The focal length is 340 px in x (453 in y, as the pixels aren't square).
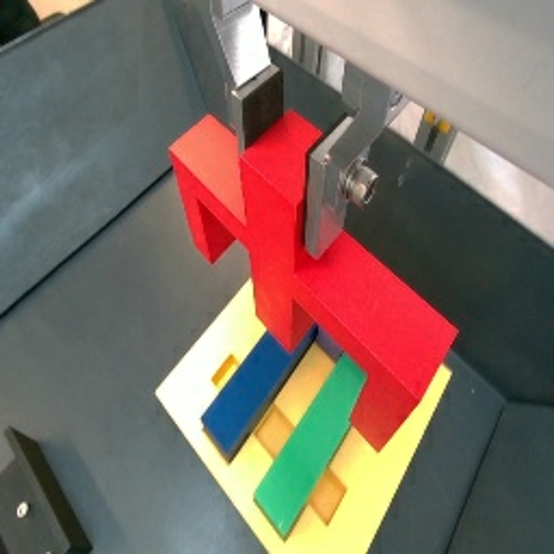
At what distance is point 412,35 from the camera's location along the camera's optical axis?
65mm

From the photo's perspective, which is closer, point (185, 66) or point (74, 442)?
point (74, 442)

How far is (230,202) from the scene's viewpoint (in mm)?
173

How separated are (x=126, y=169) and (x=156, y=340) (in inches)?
8.74

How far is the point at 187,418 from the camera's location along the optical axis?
1.140 feet

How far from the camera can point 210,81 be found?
1.778 feet

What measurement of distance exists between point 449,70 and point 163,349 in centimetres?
42.3

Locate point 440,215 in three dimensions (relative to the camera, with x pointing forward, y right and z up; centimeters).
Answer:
(36.0, 18.2, 5.0)

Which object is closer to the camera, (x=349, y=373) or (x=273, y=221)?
(x=273, y=221)

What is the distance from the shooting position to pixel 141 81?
537 mm

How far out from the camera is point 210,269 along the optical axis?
0.488 metres

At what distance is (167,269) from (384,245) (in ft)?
0.993

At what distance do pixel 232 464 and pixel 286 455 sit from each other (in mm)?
58

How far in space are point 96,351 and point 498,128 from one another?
0.467 m

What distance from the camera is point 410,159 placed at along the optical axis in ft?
1.161

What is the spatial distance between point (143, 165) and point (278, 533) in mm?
443

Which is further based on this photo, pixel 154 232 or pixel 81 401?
pixel 154 232

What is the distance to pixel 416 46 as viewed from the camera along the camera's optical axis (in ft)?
0.215

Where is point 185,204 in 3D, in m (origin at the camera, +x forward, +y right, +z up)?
(0.221, -0.056, 0.036)

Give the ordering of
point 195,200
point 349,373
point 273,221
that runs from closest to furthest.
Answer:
point 273,221, point 195,200, point 349,373

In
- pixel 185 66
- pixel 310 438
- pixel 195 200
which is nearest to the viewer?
pixel 195 200

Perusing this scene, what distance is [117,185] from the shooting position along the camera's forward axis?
1.712ft

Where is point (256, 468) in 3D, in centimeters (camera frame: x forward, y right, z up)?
(32.8, -1.4, -14.0)
